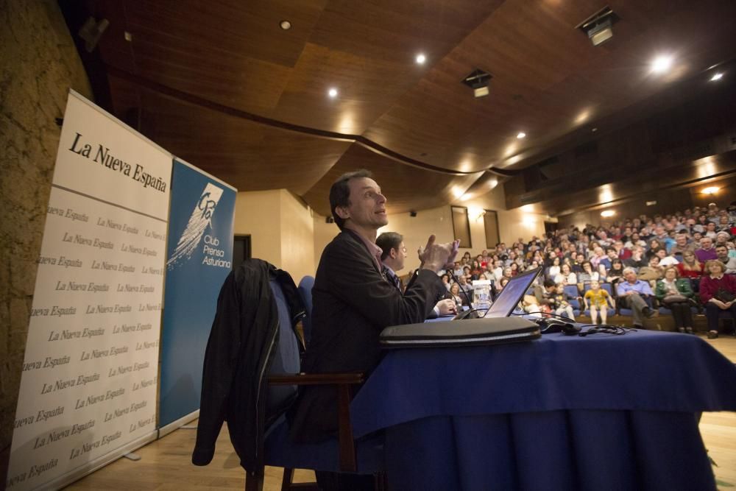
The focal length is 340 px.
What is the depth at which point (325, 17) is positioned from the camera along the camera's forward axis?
10.8 feet

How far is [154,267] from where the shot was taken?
234cm

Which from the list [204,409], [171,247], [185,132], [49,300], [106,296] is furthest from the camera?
[185,132]

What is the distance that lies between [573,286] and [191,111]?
20.3ft

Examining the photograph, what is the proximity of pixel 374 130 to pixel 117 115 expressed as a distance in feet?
11.7

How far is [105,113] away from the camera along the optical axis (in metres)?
1.95

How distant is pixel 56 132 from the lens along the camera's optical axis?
2.39m

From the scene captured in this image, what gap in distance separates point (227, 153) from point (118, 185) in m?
3.43

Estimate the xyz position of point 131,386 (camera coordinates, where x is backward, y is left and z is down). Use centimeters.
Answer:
(-209, 147, 87)

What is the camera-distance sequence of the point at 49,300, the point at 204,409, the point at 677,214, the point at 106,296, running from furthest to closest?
1. the point at 677,214
2. the point at 106,296
3. the point at 49,300
4. the point at 204,409

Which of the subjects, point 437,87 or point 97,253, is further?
point 437,87

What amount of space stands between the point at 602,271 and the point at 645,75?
3252 millimetres

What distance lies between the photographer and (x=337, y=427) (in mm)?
872

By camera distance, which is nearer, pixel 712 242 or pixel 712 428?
pixel 712 428

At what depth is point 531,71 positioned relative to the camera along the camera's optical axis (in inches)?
188

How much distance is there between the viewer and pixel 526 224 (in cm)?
1326

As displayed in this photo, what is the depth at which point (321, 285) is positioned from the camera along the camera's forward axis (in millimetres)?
1029

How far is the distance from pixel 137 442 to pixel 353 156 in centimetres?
538

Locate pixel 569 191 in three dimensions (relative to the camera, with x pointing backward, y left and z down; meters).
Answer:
(-10.09, -6.05, -1.61)

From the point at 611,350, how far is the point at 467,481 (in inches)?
14.6

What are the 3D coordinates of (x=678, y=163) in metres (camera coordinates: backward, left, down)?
(-8.23, -7.63, -2.02)

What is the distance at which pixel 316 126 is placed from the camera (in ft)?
16.7

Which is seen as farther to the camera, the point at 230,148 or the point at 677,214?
the point at 677,214
